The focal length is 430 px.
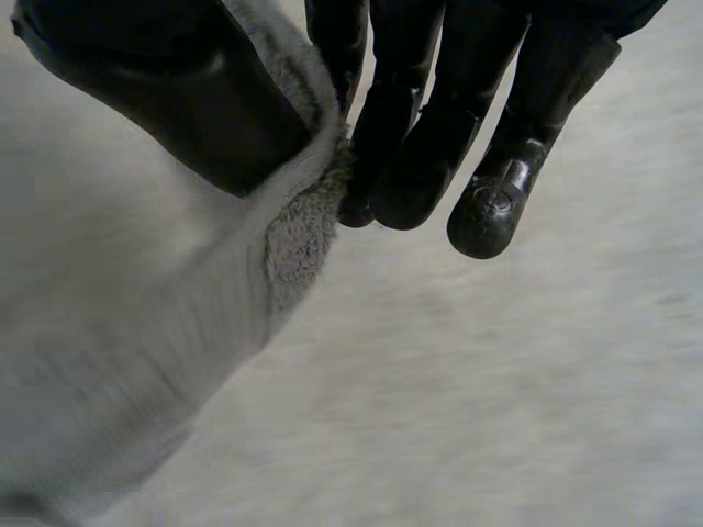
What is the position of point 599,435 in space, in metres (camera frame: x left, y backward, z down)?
(-0.309, -0.526, 0.216)

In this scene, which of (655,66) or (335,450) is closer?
(335,450)

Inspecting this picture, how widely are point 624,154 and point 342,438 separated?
563mm

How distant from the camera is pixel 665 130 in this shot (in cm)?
64.1

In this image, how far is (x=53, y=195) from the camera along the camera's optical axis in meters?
0.555

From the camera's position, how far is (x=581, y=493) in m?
0.507

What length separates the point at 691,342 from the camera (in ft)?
1.849

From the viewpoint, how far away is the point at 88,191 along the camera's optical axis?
22.05 inches

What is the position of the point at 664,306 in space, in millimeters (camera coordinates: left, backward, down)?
(-423, -573, 63)

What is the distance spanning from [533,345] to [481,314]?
0.075 m

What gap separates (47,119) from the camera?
0.582m

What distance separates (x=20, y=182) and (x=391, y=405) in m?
0.553

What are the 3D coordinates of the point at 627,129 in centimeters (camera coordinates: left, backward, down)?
(-41.6, -63.8, -19.5)

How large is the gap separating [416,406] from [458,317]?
0.122 meters

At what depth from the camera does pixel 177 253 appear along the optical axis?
54.9 centimetres

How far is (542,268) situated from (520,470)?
0.834 feet

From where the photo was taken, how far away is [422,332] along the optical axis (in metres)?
0.545

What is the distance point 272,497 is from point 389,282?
286 mm

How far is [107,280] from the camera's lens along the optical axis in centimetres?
53.3
